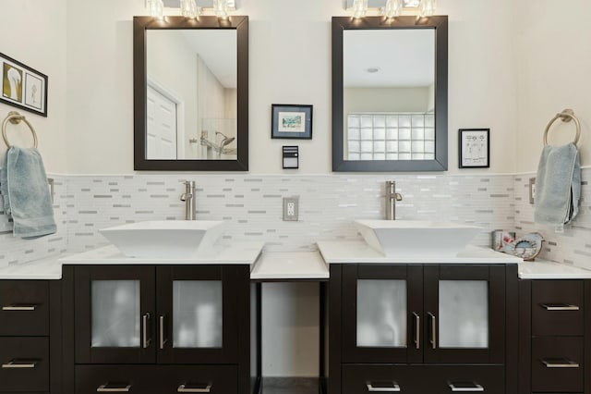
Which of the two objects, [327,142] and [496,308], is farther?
[327,142]

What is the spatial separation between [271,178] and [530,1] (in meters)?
1.74

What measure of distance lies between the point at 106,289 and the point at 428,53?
6.80ft

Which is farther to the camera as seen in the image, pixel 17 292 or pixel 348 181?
pixel 348 181

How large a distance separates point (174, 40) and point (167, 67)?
163 mm

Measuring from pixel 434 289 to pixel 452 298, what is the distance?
0.34 feet

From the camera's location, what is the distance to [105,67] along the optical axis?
1.91m

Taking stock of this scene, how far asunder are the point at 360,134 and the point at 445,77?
59cm

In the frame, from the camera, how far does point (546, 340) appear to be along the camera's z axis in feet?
4.57

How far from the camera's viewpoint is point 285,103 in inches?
75.6

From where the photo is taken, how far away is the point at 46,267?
152 cm

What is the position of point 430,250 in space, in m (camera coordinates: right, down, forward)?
(0.58, 0.23, 1.39)

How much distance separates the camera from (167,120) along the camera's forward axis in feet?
6.24

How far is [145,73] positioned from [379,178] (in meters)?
1.49

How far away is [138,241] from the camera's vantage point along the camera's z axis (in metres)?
1.34

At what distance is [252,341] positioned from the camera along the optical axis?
4.89 ft

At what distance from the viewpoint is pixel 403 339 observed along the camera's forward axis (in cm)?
141

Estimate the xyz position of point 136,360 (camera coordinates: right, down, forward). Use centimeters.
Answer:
(-67, 69, 137)

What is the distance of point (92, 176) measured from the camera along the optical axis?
192 centimetres

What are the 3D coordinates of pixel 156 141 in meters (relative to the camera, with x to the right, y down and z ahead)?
(-0.81, -0.33, 1.91)

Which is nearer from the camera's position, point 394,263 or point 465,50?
point 394,263
